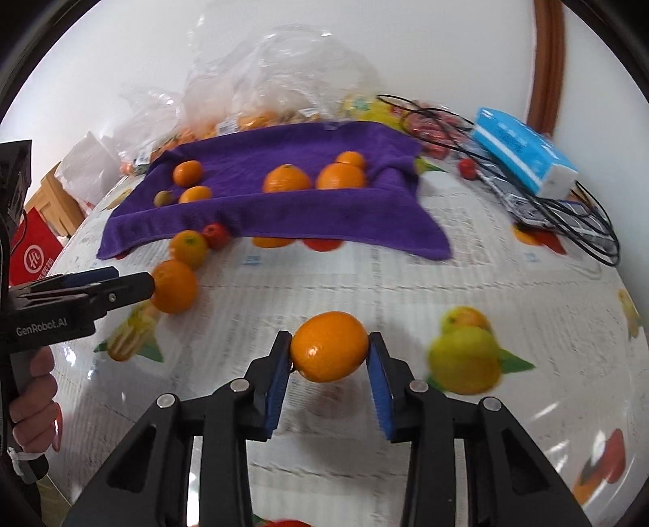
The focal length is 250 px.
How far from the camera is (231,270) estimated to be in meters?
0.192

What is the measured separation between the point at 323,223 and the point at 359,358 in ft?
0.392

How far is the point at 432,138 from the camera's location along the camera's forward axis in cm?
29.5

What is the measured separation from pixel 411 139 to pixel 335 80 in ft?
0.652

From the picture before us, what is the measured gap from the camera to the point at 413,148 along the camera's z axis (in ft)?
0.933

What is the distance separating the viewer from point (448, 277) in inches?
6.74

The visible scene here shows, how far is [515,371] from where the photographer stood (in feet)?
0.387

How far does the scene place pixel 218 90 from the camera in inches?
11.64

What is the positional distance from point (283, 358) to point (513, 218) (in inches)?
10.12

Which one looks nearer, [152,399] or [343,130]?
[152,399]

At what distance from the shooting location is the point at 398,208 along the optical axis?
0.585 feet

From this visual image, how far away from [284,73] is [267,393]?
0.421 metres

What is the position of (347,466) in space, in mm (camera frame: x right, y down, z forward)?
(9, 96, 98)

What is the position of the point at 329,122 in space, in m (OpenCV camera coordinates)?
(0.000, -0.211, 0.299)

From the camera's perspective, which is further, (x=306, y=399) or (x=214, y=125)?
(x=214, y=125)

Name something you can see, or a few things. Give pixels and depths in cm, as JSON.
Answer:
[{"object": "tabletop", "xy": [406, 283], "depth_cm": 17.1}, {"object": "small orange", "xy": [329, 347], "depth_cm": 10.1}]

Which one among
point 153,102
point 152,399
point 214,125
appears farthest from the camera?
point 214,125

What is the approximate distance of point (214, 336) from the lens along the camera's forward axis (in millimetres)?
152
